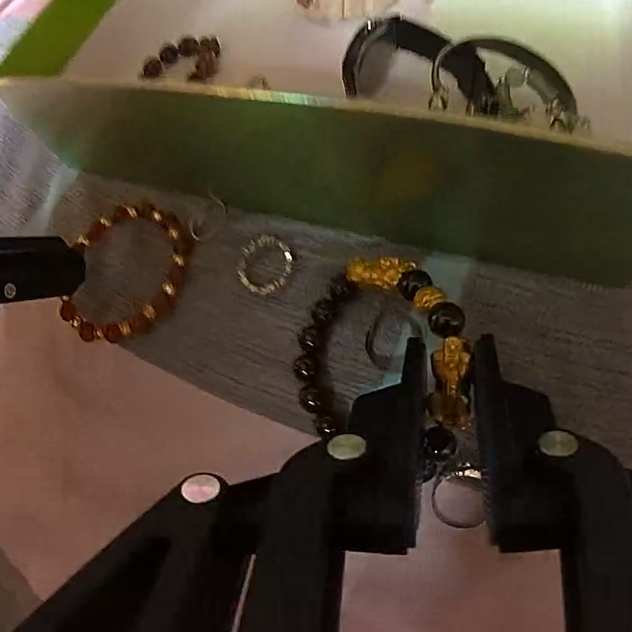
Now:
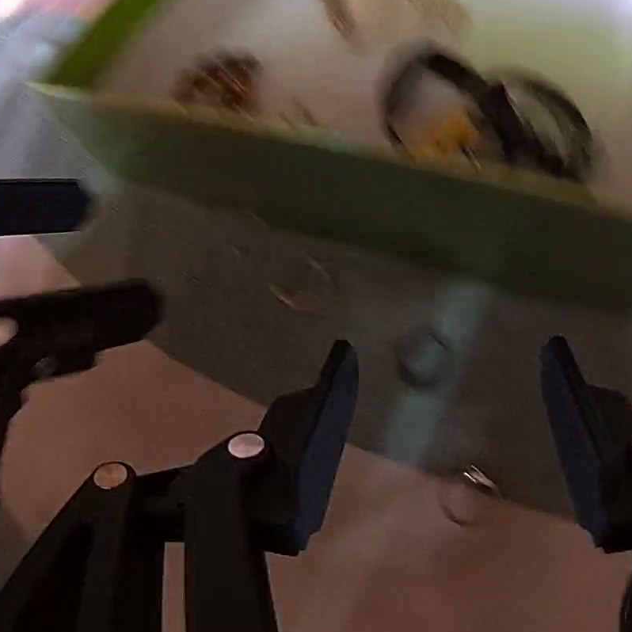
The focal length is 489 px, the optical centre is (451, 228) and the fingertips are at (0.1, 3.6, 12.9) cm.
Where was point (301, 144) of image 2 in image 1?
[261, 101]
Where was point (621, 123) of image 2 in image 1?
[606, 83]
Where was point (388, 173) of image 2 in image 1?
[353, 127]
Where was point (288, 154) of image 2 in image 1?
[248, 117]
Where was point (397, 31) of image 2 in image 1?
[363, 2]
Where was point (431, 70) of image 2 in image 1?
[401, 45]
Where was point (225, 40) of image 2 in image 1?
[186, 27]
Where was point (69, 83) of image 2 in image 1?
[26, 73]
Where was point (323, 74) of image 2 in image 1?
[287, 52]
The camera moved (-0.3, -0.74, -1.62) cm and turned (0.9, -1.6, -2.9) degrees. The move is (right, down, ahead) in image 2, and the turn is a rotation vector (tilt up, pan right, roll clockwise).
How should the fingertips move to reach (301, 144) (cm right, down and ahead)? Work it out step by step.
In image 1: (261, 101)
Lens distortion: too large to triangulate
Depth by eye ~ 12.4 cm
Right of the camera ~ -4.0 cm
Down from the camera ~ -2.2 cm
Offset = (right, down, depth) - fingertips = (-4.0, -2.2, 12.4) - (0.1, 3.6, 12.9) = (-4.1, -5.8, -0.5) cm
If I closed now, would that point be between the fingertips? no
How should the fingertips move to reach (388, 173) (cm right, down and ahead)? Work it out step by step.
In image 1: (353, 127)
Lens distortion: too large to triangulate
Depth by eye ~ 12.5 cm
Right of the camera = (x - centre x) * depth / focal length = (388 - 451) * 12.5 / 489 = -1.6 cm
Down from the camera = (y - centre y) * depth / focal length = (173 - 228) * 12.5 / 489 = -1.4 cm
Offset = (right, down, depth) - fingertips = (-1.6, -1.4, 12.5) - (0.1, 3.6, 12.9) = (-1.7, -5.0, -0.4) cm
If I closed now, would that point be between the fingertips? no
